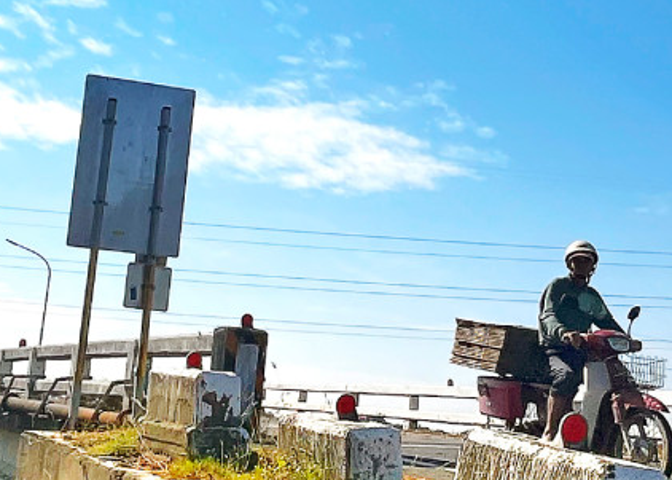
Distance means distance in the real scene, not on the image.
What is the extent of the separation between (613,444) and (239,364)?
3.60 metres

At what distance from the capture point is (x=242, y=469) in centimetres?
705

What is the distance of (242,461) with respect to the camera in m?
7.22

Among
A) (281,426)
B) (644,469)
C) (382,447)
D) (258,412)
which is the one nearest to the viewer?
(644,469)

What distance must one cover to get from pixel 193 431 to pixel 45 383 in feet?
28.3

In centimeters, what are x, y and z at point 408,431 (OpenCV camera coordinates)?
(145, 383, 1848)

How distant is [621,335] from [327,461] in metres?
2.18

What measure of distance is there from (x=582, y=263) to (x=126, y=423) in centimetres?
586

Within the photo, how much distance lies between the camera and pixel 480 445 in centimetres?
430

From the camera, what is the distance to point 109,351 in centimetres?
1163

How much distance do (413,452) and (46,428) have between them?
17.8 ft

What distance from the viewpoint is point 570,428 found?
4.47 m

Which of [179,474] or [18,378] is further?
[18,378]

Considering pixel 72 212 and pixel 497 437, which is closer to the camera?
pixel 497 437

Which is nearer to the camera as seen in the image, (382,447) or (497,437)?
(497,437)

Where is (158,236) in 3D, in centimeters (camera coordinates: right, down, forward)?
(-209, -3, 1103)

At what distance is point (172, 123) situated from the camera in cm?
1135

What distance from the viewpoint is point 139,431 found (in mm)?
8638

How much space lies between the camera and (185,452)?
302 inches

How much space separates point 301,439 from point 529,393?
7.29 feet

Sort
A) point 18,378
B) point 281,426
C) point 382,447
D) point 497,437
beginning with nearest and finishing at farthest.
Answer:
1. point 497,437
2. point 382,447
3. point 281,426
4. point 18,378

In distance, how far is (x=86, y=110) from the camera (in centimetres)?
1122

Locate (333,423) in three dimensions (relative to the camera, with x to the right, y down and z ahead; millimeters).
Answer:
(-15, 1201, 6064)
